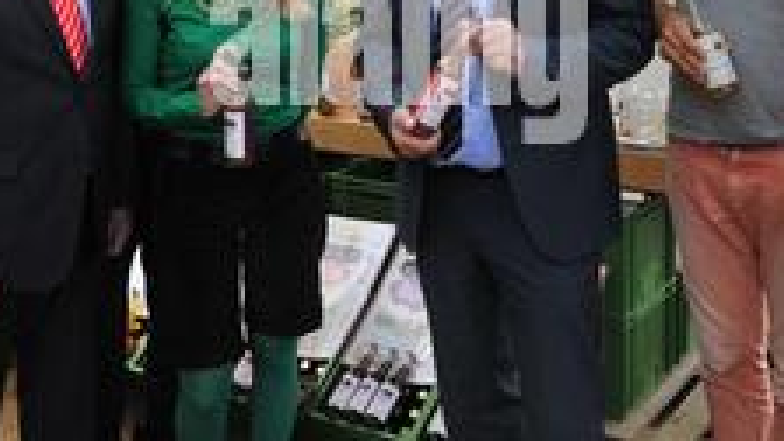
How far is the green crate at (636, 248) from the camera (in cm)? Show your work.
Opposite edges: (633, 196), (633, 316)
Actual size ≈ 33.4 cm
Apparent size = 316 − 196 = 120 px
Focal length ≈ 1210 px
Distance from the camera = focal length × actual size / apparent size = 1210 × 33.4 / 120 = 336.8 cm
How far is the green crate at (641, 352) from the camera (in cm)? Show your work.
Opposite edges: (610, 299), (610, 420)
Actual size ≈ 33.6 cm
Apparent size = 420 − 299 = 121 px
Distance from the camera = focal length × actual size / apparent size = 1210 × 33.6 / 121 = 336.0 cm
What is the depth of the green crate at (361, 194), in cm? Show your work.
Opposite edges: (324, 190), (397, 190)
Actual size ≈ 22.7 cm
Apparent size = 397 − 324 = 73 px
Distance from the camera = focal length × actual size / apparent size = 1210 × 22.7 / 73 = 376.3 cm
